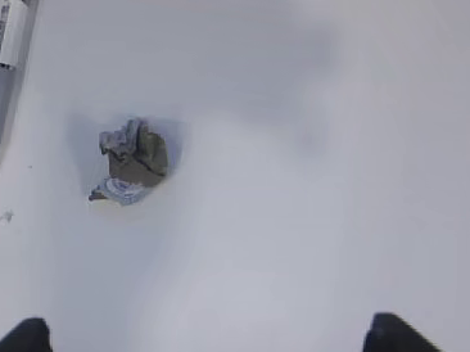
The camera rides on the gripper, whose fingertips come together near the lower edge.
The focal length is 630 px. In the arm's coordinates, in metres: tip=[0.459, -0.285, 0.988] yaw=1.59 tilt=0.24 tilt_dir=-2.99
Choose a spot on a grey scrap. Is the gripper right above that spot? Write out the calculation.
Grey scrap: pixel (134, 149)
Spot straight below the gripper: (209, 179)
Error right in the image ≈ -0.035 m
Error up in the image ≈ 0.017 m
Image right, in the arm's axes = (cos(yaw), sin(yaw)) = (cos(1.59), sin(1.59)) = (-0.019, 1.000)
Image up, in the arm's axes = (-sin(yaw), cos(yaw)) = (-1.000, -0.019)
Move = error right * image right + error up * image up = -0.035 * (-0.019, 1.000) + 0.017 * (-1.000, -0.019) = (-0.016, -0.035) m
Target = tip + move = (0.459, -0.285) + (-0.016, -0.035) = (0.443, -0.320) m
Length of the move = sqrt((-0.016)^2 + (-0.035)^2) = 0.038 m
Lined up (within 0.02 m)? 0.038 >= 0.02, so no
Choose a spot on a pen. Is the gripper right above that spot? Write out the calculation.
Pen: pixel (10, 34)
Spot straight below the gripper: (209, 179)
Error right in the image ≈ -0.095 m
Error up in the image ≈ 0.071 m
Image right, in the arm's axes = (cos(yaw), sin(yaw)) = (cos(1.59), sin(1.59)) = (-0.019, 1.000)
Image up, in the arm's axes = (-sin(yaw), cos(yaw)) = (-1.000, -0.019)
Move = error right * image right + error up * image up = -0.095 * (-0.019, 1.000) + 0.071 * (-1.000, -0.019) = (-0.069, -0.096) m
Target = tip + move = (0.459, -0.285) + (-0.069, -0.096) = (0.390, -0.381) m
Length of the move = sqrt((-0.069)^2 + (-0.096)^2) = 0.118 m
Lined up (within 0.02 m)? 0.118 >= 0.02, so no
